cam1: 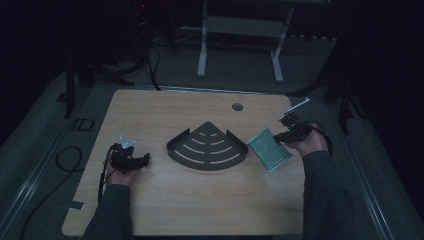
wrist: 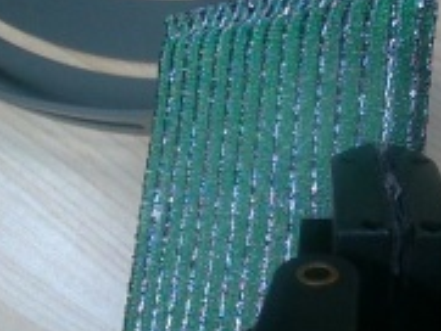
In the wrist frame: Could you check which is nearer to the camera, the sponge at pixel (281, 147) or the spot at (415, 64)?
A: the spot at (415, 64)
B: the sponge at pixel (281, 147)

A: the spot at (415, 64)

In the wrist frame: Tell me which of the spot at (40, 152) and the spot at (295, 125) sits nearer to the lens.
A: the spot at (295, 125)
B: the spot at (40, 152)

A: the spot at (295, 125)

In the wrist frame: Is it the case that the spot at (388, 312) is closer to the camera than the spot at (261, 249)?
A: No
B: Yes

B: Yes

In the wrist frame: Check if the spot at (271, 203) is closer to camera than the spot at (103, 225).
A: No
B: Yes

B: Yes

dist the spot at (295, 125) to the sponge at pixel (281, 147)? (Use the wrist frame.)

0.7 cm

